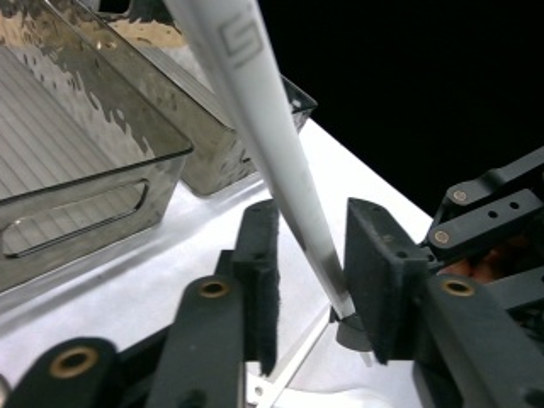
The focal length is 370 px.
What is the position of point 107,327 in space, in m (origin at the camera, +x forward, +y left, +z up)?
(0.219, 0.097, -0.073)

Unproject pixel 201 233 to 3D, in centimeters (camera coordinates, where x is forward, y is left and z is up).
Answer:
(30.2, 5.7, -2.4)

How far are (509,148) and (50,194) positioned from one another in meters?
1.057

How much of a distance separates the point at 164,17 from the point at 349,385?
461 millimetres

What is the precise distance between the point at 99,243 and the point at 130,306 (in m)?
0.046

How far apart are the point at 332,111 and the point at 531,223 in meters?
0.948

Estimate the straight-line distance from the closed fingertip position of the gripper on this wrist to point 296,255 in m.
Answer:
0.224

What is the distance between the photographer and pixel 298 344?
0.882 feet

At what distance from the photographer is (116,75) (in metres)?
0.271

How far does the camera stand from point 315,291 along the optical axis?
31.3 cm

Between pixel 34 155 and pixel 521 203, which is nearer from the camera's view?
pixel 521 203

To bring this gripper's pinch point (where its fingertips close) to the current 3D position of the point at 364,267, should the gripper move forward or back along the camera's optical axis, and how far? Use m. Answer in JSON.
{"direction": "back", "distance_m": 0.028}

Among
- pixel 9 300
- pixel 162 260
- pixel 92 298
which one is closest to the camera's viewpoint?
pixel 9 300

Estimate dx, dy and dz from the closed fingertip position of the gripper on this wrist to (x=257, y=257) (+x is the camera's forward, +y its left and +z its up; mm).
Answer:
(-38, 16, -3)

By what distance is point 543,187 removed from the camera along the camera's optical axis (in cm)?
14.0

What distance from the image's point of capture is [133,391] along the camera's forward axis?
63mm

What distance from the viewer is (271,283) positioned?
2.92 inches

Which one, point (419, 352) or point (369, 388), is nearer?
point (419, 352)

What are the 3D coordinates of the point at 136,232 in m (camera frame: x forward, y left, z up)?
(0.270, 0.098, -0.020)

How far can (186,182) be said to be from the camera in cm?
33.4

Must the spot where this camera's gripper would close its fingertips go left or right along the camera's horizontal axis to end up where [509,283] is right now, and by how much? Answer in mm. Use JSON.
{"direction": "right", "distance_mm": 68}

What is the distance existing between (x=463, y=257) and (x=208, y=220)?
0.706 feet

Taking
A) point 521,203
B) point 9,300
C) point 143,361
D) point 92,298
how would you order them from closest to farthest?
point 143,361 → point 521,203 → point 9,300 → point 92,298

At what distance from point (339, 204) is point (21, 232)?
0.299 m

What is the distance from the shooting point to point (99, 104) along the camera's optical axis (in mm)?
295

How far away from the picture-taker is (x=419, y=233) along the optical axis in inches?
17.79

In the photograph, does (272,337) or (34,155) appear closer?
(272,337)
